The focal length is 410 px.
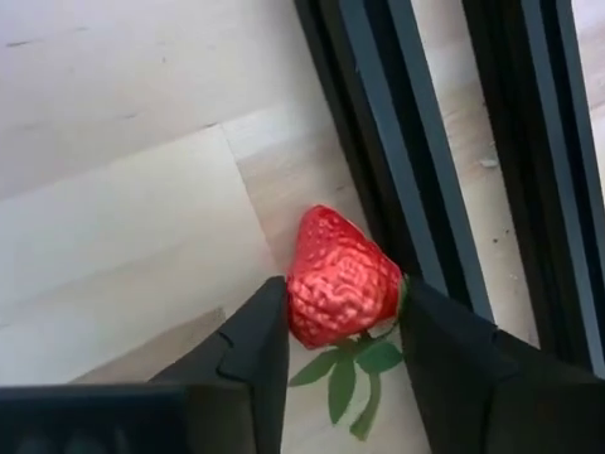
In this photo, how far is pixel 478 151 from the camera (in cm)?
13.1

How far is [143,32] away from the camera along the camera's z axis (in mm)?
93

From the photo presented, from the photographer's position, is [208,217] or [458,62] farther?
[458,62]

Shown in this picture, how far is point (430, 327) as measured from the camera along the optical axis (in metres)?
0.082

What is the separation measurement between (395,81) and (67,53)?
73 mm

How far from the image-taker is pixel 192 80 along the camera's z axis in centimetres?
9.8

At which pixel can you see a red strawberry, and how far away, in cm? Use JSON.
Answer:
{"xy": [342, 284], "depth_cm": 9.4}

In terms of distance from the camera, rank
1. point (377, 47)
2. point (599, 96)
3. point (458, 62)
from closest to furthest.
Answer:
point (377, 47), point (458, 62), point (599, 96)

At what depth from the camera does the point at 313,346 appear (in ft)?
0.321

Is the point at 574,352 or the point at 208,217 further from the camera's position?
the point at 574,352

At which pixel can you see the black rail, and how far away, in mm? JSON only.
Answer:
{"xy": [419, 164], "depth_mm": 103}

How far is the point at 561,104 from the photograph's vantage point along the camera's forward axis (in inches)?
4.70

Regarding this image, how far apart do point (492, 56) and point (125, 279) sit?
12.2 cm

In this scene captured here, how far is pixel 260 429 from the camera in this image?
68 millimetres

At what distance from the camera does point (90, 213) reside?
0.307 ft

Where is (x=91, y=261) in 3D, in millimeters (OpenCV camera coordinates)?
(-48, 8, 95)

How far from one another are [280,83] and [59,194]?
0.058 metres

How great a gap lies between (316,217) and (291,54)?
4.3 cm

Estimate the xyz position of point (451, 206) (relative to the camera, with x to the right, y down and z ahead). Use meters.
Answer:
(0.039, -0.005, 0.105)
